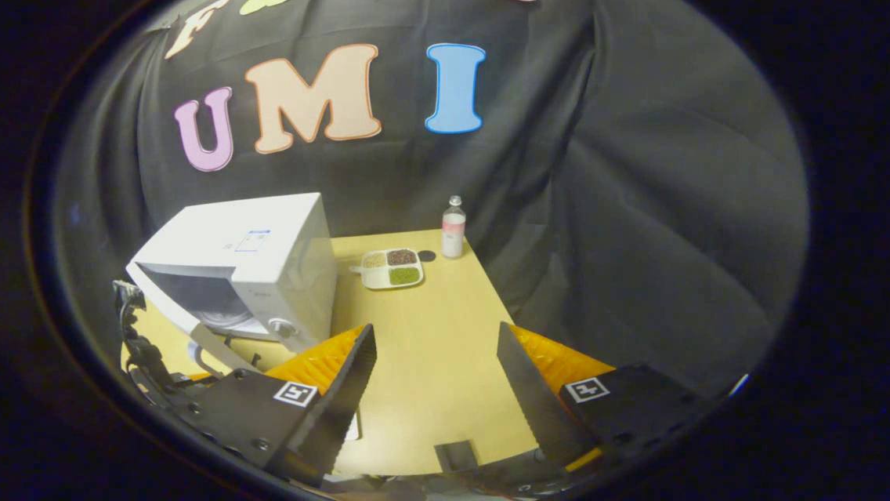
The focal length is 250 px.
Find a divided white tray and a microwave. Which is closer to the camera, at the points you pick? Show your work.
Divided white tray: at (393, 267), depth ≈ 63.8 cm
Microwave: at (247, 250), depth ≈ 30.7 cm
Depths: 30.7 < 63.8
Closer to the camera: microwave
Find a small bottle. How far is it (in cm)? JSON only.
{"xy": [453, 228], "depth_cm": 62.6}
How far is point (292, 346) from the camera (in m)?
0.35
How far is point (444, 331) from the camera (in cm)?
47.0
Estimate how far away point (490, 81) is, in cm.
55.6
